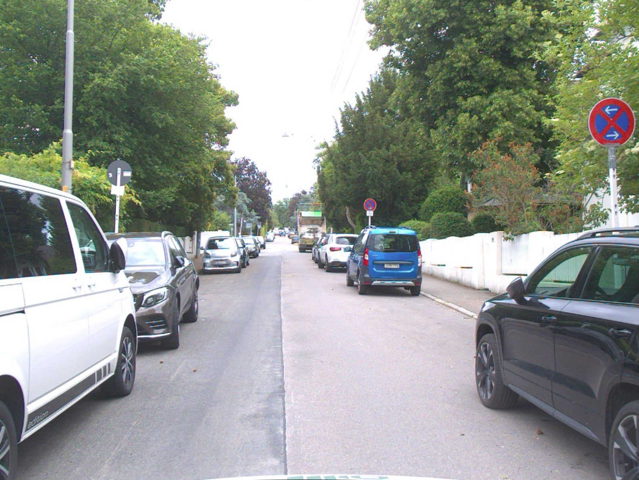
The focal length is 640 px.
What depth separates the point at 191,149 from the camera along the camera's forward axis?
25.2 metres

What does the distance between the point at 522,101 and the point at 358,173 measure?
18156 mm

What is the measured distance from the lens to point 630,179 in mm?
9084

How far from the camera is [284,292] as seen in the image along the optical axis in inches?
711

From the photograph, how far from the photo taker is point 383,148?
138ft

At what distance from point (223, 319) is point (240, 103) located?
22662mm

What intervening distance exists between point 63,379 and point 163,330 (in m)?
4.16

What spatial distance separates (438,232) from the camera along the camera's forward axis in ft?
99.1

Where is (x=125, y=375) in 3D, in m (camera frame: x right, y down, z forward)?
(-1.89, 1.25, 6.23)

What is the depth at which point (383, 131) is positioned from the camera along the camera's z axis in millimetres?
41016

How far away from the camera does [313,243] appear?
5718 cm

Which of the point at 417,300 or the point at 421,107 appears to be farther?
the point at 421,107

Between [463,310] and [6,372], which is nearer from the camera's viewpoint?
[6,372]

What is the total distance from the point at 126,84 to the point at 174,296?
1335 cm

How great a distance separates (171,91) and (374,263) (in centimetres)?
921

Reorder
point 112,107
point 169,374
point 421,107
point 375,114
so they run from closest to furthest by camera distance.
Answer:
point 169,374 < point 112,107 < point 421,107 < point 375,114

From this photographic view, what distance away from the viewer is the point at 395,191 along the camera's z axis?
41.6 metres

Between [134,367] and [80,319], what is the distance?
192 centimetres

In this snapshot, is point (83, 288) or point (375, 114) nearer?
point (83, 288)

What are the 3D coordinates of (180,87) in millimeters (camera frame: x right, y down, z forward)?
(-4605, -4785, 21198)

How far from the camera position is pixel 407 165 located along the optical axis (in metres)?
42.3

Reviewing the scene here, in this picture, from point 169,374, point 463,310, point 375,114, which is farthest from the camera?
point 375,114

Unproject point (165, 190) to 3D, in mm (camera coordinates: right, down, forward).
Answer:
(-5783, -1783, 24121)
